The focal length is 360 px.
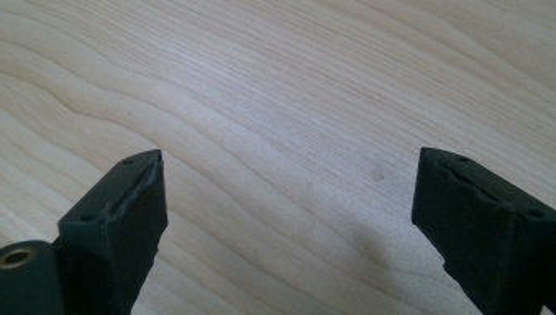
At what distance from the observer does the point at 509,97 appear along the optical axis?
0.487ft

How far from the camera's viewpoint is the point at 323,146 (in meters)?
0.14

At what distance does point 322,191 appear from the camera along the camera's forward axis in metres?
0.13

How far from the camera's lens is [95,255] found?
6.3 cm

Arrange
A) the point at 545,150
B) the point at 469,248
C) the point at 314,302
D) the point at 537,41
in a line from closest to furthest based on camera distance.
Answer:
1. the point at 469,248
2. the point at 314,302
3. the point at 545,150
4. the point at 537,41

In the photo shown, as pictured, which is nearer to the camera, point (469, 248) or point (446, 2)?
point (469, 248)

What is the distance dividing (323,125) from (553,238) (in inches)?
3.38

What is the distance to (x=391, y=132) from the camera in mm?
141

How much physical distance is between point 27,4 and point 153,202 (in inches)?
6.11

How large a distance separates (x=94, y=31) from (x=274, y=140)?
0.10 meters

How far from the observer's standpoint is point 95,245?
0.06 m

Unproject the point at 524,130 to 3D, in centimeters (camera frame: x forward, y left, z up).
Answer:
(14.2, -9.5, 1.1)

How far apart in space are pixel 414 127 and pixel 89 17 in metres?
0.16

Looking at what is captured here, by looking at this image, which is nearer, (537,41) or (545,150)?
(545,150)

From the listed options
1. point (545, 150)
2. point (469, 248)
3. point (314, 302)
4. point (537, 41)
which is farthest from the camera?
point (537, 41)

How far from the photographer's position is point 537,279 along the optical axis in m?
0.07

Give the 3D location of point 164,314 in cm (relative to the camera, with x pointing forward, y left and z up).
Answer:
(11.4, 3.6, -5.0)

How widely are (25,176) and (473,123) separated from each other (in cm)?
17.5

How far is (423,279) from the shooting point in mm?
120

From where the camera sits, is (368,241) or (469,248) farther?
(368,241)

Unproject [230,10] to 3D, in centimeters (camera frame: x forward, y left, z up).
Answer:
(16.7, 2.3, 7.0)

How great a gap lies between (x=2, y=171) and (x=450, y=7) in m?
0.20

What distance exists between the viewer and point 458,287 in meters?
0.12
